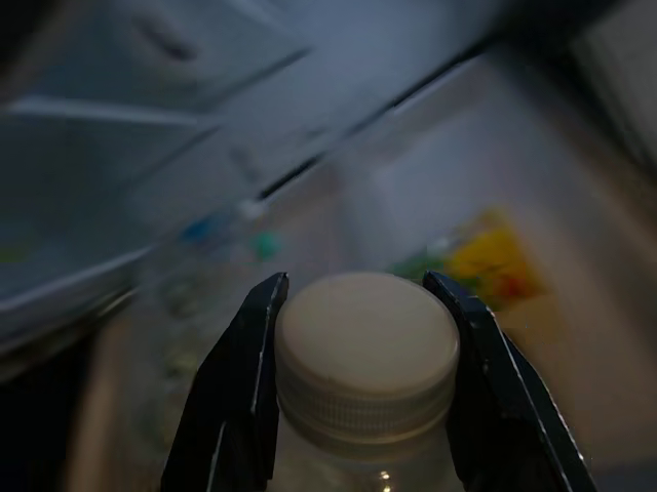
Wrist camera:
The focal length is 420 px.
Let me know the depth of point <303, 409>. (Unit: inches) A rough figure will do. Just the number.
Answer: 3
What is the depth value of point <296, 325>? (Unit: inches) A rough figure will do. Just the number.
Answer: 3
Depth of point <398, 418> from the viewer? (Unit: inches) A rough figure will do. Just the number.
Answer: 3
